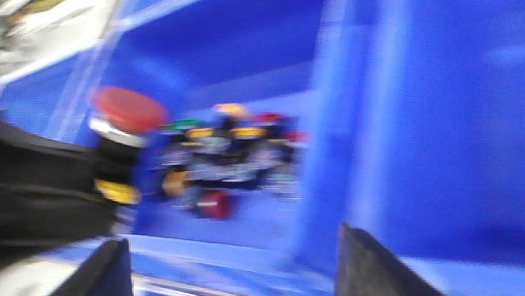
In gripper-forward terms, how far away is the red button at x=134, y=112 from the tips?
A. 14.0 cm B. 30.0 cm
A.
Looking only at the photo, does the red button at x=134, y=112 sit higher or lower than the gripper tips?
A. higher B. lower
A.
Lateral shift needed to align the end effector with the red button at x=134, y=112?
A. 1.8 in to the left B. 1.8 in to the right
A.
